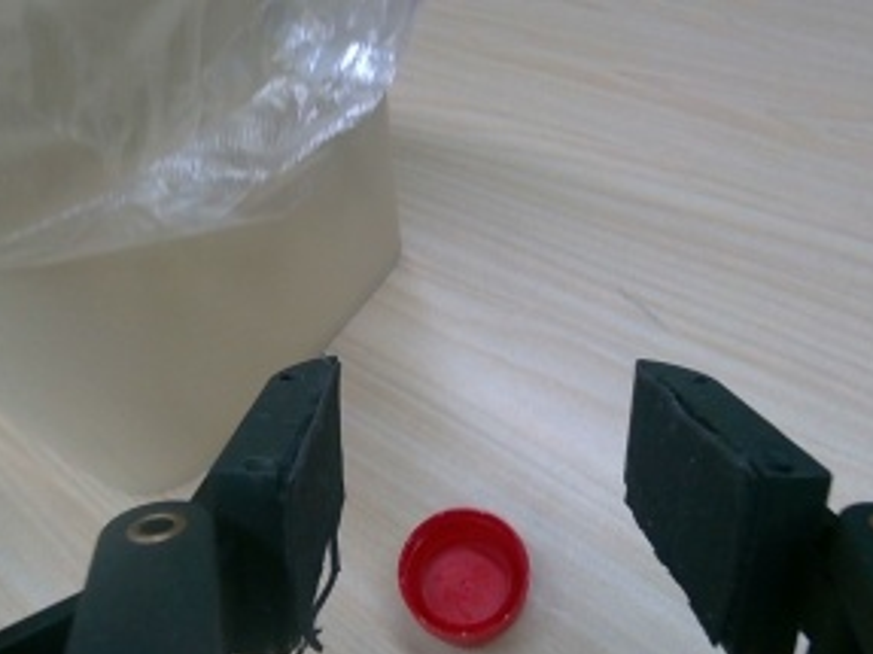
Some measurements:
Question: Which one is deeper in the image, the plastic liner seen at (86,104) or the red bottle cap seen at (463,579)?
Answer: The red bottle cap is farther.

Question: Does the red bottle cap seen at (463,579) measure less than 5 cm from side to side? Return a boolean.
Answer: True

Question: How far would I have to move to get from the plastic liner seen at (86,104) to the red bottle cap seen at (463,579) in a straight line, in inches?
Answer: Looks like 5.3 in.

